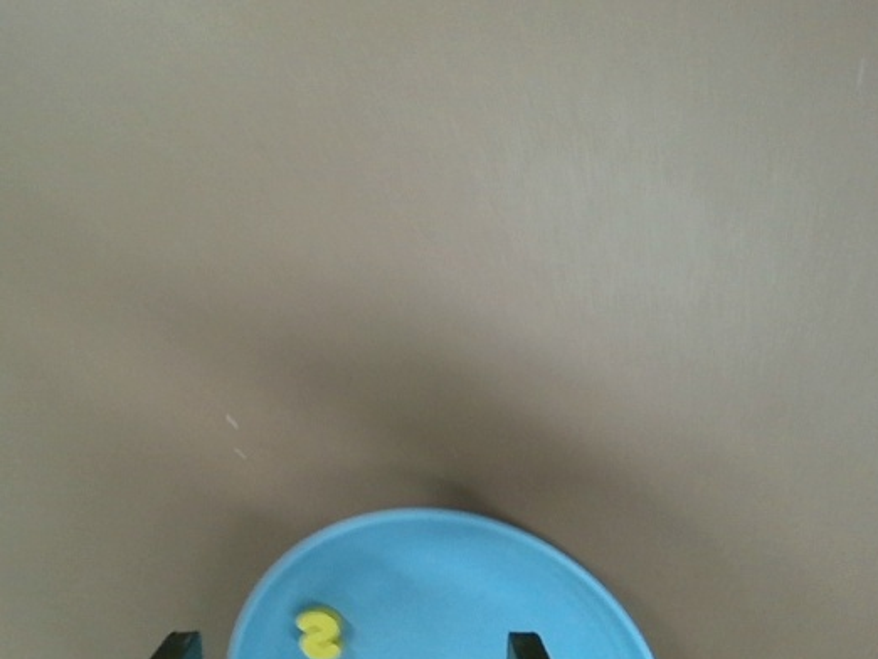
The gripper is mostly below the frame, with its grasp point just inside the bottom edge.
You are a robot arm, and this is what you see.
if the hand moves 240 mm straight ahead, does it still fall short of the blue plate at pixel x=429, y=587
no
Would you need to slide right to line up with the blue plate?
yes
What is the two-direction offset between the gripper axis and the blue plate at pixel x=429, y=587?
right 26 mm, down 31 mm
